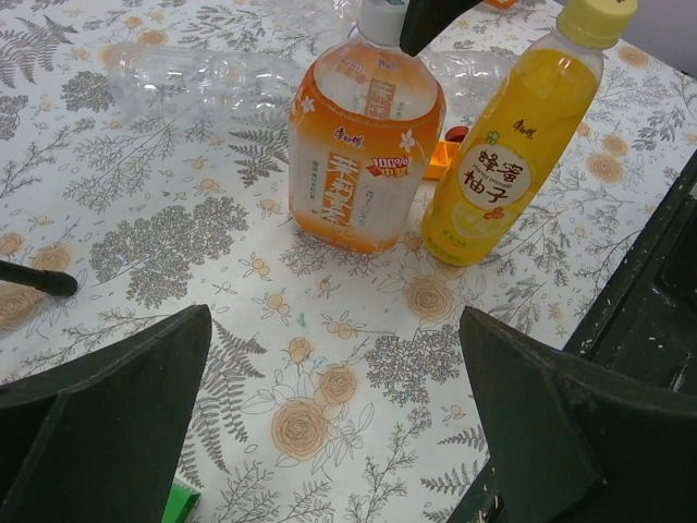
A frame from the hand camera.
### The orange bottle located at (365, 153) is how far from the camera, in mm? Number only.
255

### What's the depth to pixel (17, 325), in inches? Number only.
12.4

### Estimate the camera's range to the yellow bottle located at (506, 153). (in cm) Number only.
26.1

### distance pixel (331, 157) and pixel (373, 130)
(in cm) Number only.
3.5

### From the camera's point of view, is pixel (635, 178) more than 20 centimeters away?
yes

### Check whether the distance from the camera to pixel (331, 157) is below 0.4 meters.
yes

